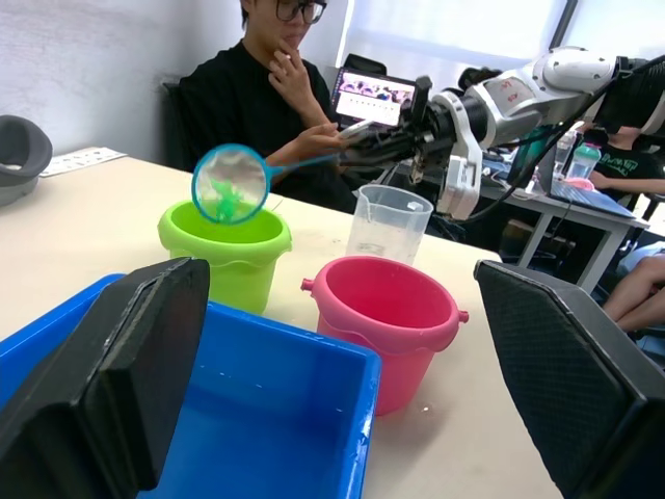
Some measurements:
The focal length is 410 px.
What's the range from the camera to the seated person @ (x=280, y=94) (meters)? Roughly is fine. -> Close to 0.90 m.
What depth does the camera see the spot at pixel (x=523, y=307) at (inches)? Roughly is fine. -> Roughly 3 in from the viewpoint.
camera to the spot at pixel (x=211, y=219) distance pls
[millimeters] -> Its depth is about 352 mm.
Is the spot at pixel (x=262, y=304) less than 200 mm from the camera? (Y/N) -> N
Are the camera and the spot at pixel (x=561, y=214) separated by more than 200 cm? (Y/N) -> N
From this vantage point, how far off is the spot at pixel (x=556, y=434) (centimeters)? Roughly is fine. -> It's 7 cm away.
